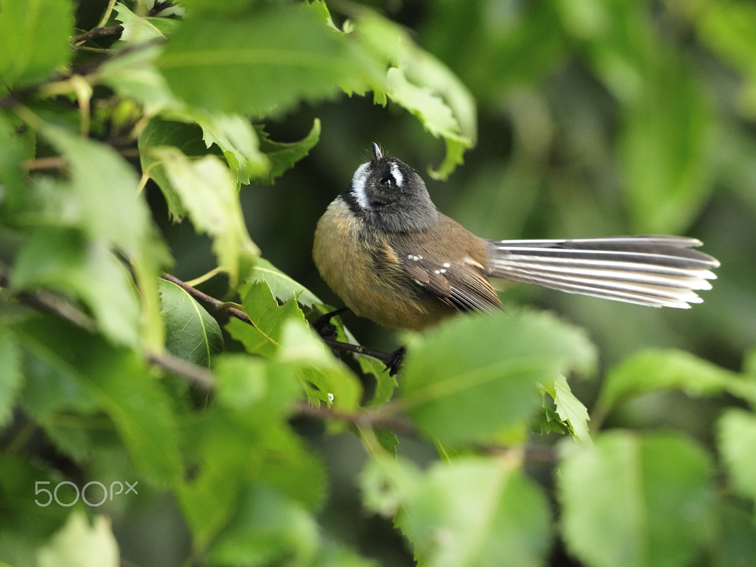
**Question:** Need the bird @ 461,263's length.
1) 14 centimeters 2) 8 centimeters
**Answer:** 1)

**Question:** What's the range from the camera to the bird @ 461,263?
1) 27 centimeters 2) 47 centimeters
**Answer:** 2)

